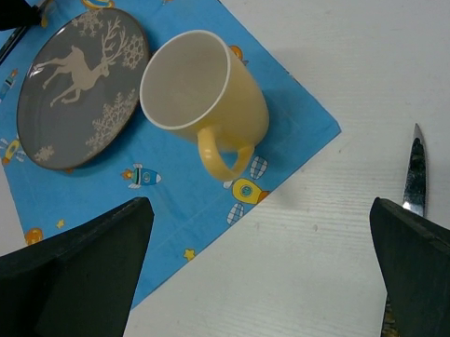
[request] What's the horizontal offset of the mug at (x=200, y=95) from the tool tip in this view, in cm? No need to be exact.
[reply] 5 centimetres to the left.
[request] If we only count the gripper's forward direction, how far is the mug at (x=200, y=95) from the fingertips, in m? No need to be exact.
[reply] Approx. 0.16 metres.
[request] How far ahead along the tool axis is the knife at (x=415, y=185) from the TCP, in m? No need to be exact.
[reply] Approx. 0.08 metres.
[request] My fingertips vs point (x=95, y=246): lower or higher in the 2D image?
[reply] Higher.
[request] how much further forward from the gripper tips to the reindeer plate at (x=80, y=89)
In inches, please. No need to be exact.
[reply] Approx. 11 inches.
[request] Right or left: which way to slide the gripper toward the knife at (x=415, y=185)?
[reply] Right.
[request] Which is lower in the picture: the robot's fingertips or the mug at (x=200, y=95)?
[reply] The robot's fingertips.
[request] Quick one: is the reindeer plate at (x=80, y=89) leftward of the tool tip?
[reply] Yep.
